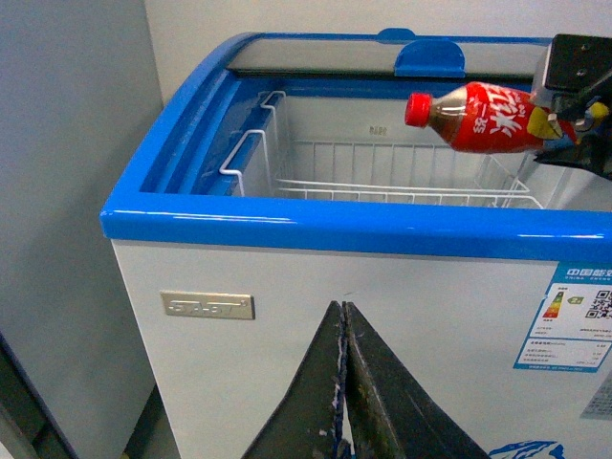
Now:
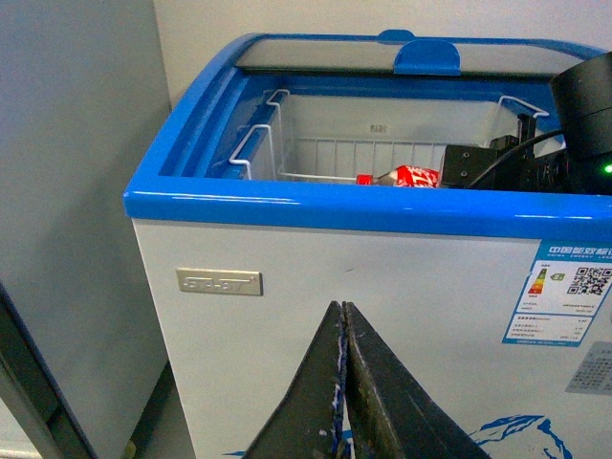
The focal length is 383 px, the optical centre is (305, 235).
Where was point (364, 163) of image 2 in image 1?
[364, 167]
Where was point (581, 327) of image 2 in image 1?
[600, 352]
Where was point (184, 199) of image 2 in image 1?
[167, 218]
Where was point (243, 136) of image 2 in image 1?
[235, 142]
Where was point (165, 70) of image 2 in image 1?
[158, 70]
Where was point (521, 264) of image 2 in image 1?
[536, 287]
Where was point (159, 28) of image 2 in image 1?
[150, 27]
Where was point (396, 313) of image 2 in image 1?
[399, 337]
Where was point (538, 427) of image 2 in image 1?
[550, 453]
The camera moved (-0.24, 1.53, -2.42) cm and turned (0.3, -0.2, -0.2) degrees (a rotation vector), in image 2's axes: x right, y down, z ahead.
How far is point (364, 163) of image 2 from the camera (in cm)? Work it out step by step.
Match in image 1: (364, 167)
Lens distortion: small
Corrected for the turn = (364, 167) rotated by (-0.3, 0.2, 0.2) degrees = (366, 169)
Parallax in y = 169 - 163 = 6 px, too small to triangulate
Depth ~ 78.2 cm
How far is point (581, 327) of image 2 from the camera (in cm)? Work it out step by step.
Match in image 1: (600, 352)
Lens distortion: small
Corrected for the turn = (600, 352) rotated by (-0.3, 0.2, 0.2) degrees = (602, 356)
Parallax in y = 356 - 327 = 29 px
Pixels from centre = 356 - 235 = 121 px
Depth = (focal length * move down - pixels from centre * move ahead) / parallax = (383 * 1.53 - 121 * (-2.42)) / 29 = (585.99 - (-292.82)) / 29 = 878.81 / 29 = 30.3 cm
